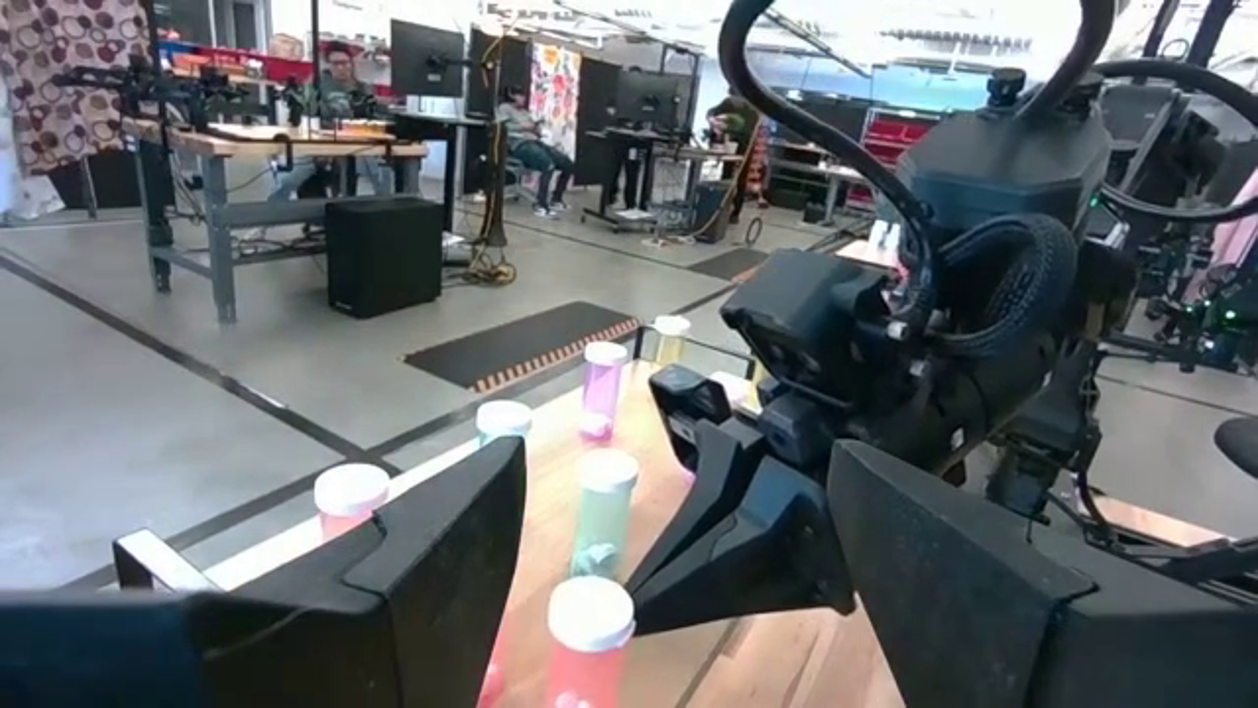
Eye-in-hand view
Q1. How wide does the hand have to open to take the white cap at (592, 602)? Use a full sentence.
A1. The white cap at (592, 602) is approximately 2.6cm in width.

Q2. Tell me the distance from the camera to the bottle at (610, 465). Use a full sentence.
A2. The bottle at (610, 465) sits 28.4cm from the camera.

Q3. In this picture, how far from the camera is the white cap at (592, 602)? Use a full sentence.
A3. The white cap at (592, 602) is at a depth of 20.2cm.

